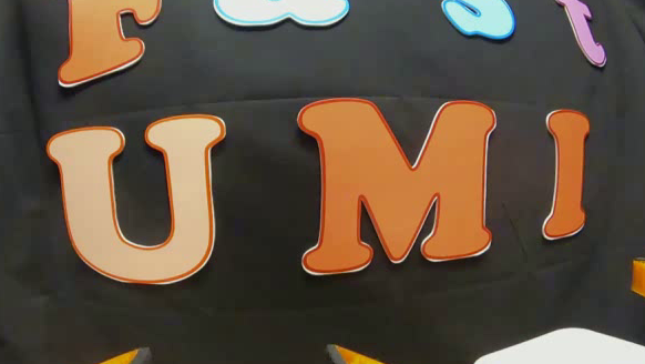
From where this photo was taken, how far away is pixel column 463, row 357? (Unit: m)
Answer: Close to 0.613 m.
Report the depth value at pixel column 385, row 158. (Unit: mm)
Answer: Approximately 562 mm.
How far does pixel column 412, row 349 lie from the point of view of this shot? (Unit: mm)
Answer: Roughly 586 mm.
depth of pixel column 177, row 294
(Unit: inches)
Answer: 19.7 in, roughly.
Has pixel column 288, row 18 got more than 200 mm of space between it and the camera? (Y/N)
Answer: Y.
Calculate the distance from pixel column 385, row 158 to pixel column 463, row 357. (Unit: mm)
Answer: 492 mm
